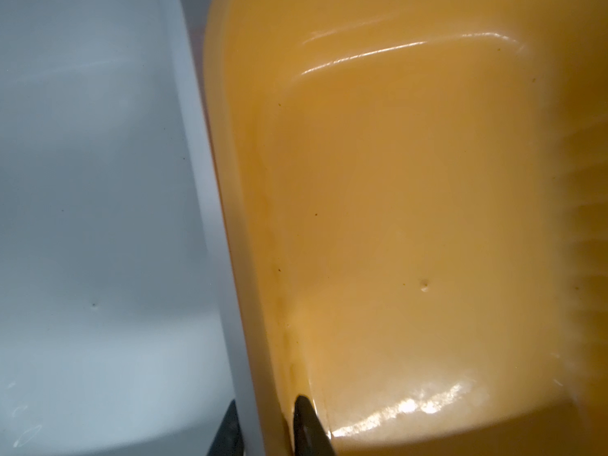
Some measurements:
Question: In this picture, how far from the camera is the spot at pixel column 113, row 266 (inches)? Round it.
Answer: 5 in

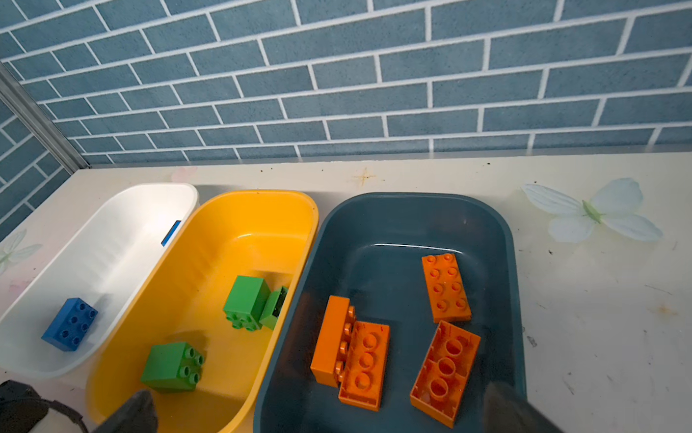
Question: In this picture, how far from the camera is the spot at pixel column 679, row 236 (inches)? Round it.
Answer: 13 in

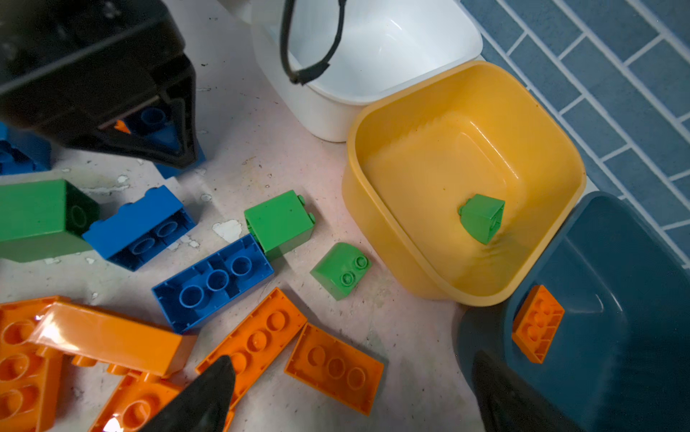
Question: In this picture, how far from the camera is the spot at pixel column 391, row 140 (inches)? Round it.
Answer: 10 in

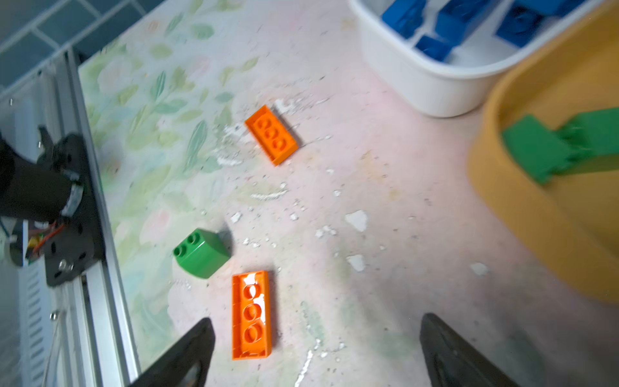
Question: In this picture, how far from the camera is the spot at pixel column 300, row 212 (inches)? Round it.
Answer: 9 in

